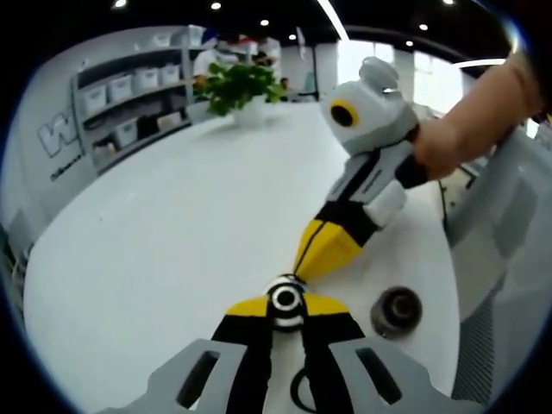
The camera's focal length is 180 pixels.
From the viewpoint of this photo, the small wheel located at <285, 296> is 12.4 cm away.
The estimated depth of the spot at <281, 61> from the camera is 347.1 cm.
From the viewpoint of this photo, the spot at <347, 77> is 346.0 cm away.
